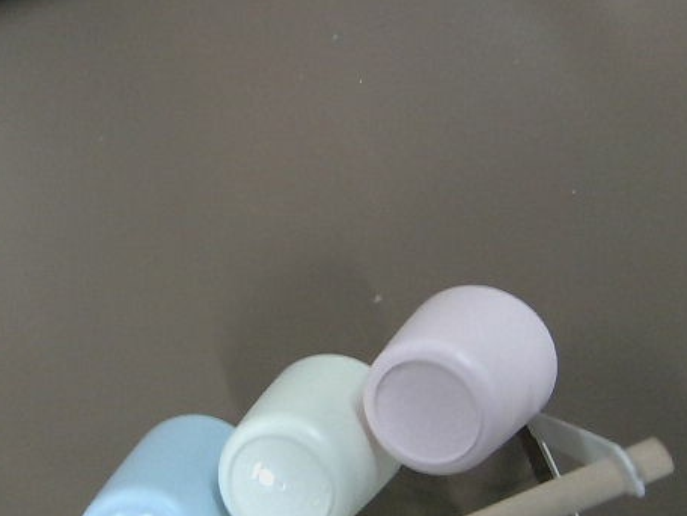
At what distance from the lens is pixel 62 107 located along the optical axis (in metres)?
0.471

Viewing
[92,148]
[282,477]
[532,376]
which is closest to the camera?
[282,477]

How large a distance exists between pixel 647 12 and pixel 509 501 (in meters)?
0.344

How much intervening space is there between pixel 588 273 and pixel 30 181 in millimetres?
368

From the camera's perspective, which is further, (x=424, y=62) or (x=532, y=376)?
(x=424, y=62)

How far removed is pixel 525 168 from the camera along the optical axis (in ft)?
1.483

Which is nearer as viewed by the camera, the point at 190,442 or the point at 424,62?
the point at 190,442

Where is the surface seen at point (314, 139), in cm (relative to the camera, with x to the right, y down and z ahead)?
(-1.9, -7.8, 46.0)

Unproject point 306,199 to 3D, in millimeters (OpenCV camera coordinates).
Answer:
(-24, -38, 455)

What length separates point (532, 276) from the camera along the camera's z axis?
1.451ft

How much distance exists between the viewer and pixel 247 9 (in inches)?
18.71

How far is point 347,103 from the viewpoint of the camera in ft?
1.519

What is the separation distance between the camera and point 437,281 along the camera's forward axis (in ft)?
1.457

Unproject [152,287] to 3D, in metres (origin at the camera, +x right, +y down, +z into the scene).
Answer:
(-0.124, 0.019, 0.451)

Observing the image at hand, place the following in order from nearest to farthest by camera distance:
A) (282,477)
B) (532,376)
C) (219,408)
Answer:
(282,477) < (532,376) < (219,408)

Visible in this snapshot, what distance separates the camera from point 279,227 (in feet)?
1.486

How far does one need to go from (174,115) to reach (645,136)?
303 mm

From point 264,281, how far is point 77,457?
0.165 meters

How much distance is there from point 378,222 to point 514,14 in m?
0.162

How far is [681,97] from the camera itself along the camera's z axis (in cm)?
45.4

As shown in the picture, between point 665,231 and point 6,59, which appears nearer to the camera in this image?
point 665,231

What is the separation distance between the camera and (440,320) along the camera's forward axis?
0.304 metres

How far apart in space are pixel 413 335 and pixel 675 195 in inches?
9.57
